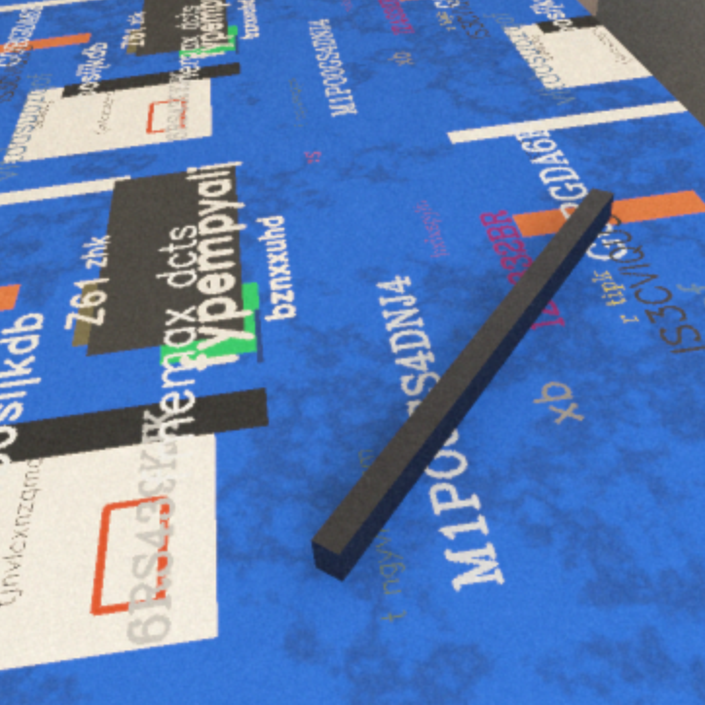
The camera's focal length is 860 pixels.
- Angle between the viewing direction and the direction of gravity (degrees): 48
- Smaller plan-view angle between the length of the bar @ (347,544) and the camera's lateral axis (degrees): 57
